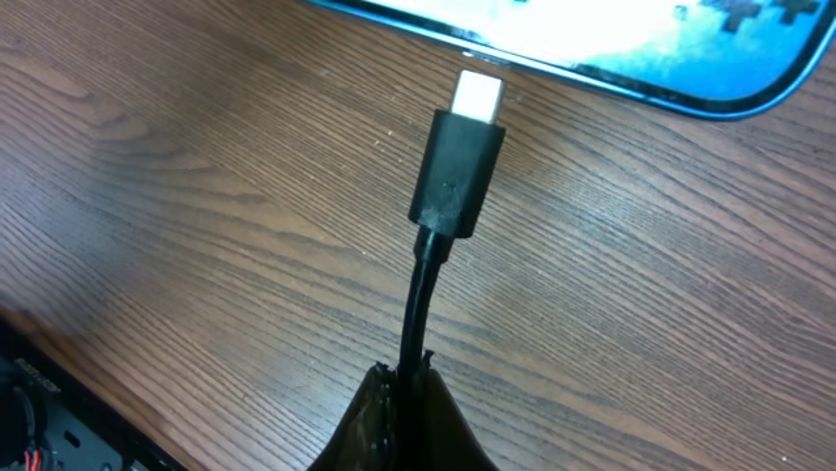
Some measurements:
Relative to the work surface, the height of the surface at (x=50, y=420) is 2.5 centimeters.
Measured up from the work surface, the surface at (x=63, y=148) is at 0.0 centimeters.
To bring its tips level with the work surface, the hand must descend 17.4 centimeters.
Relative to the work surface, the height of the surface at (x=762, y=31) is 21.1 centimeters.
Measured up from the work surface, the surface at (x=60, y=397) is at 2.2 centimeters.
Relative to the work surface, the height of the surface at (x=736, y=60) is 21.0 centimeters.
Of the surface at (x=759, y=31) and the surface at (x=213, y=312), the surface at (x=213, y=312) is lower.
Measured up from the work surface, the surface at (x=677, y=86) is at 20.8 centimeters.
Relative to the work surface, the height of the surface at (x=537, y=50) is 20.5 centimeters.
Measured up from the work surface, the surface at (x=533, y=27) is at 20.6 centimeters.
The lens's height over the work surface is 26.7 centimeters.
